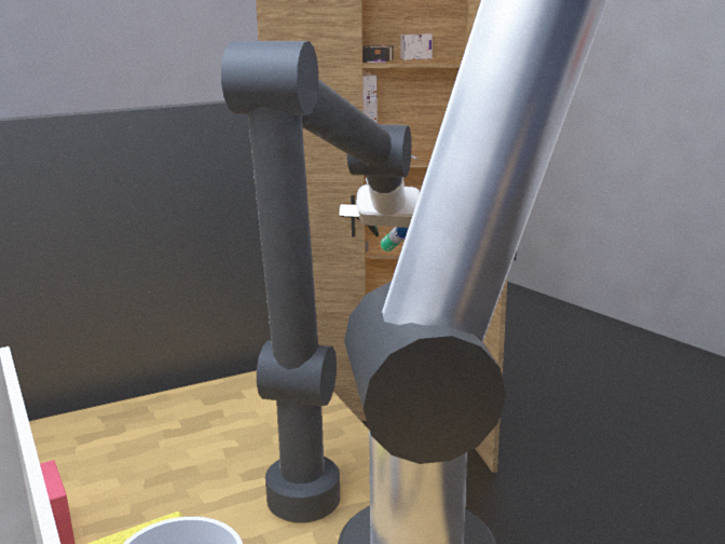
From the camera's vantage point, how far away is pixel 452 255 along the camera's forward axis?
0.520 m

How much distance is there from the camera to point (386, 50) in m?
2.157

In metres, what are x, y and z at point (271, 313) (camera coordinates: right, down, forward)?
(-0.077, 0.035, 0.659)

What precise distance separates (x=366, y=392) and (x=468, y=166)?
0.164 m

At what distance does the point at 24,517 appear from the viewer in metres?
0.606

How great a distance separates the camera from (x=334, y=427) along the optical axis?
2.856 feet

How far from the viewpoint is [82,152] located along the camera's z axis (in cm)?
85.6

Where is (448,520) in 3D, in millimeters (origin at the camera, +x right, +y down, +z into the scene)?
(65, 189, 596)

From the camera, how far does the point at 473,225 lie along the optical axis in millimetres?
513

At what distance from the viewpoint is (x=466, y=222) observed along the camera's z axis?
51.3 cm

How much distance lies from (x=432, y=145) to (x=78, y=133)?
5.346ft

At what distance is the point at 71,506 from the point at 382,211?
1.527ft

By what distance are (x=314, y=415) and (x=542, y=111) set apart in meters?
0.344

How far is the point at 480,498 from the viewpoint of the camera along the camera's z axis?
6.947 feet

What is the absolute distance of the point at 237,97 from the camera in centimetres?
57.1

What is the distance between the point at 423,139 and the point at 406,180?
137 millimetres

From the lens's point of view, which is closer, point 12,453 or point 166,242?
point 12,453

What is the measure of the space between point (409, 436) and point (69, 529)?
333 mm

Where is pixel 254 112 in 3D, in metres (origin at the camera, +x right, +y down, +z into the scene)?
(-0.080, -0.118, 0.580)
